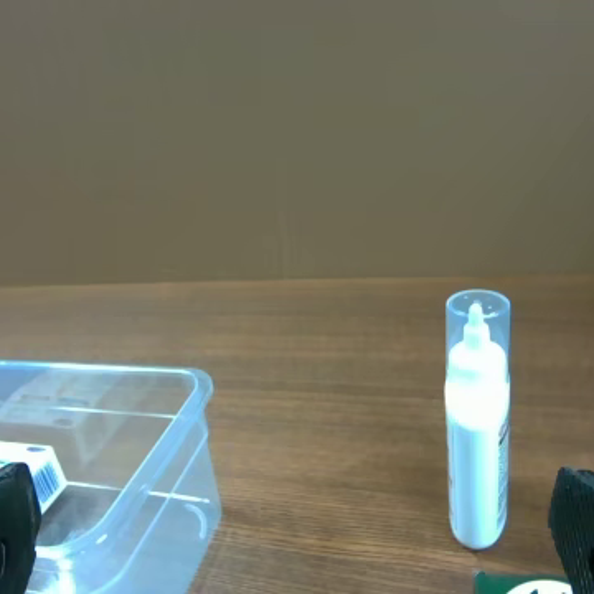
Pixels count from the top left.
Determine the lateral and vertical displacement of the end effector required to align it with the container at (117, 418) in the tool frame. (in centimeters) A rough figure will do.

left by 12 and down by 14

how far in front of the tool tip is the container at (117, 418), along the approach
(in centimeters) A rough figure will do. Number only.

20

